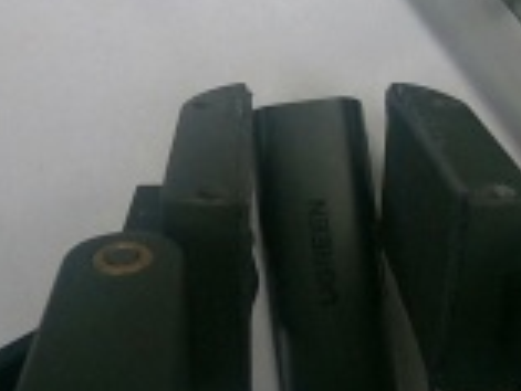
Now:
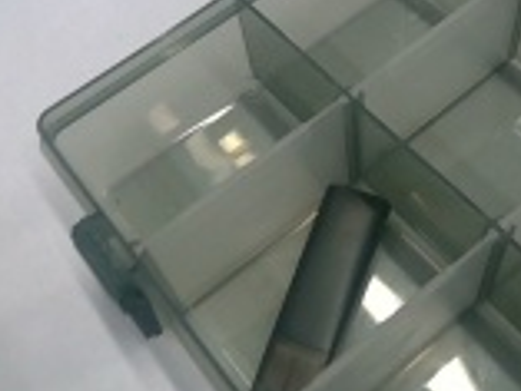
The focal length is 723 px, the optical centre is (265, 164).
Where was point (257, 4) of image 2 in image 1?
out of view
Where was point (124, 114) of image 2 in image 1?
out of view
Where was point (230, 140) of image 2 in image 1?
out of view
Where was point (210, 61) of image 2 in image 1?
out of view
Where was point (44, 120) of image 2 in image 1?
out of view
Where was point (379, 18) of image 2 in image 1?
out of view
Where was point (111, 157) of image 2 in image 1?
out of view
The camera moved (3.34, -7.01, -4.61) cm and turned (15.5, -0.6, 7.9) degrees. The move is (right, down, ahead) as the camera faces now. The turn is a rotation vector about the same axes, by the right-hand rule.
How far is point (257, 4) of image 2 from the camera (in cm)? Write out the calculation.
Match in image 1: out of view, so can't triangulate
Estimated depth ≈ 19.9 cm
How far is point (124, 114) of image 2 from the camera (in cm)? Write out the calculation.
Match in image 1: out of view, so can't triangulate
Estimated depth ≈ 19.5 cm
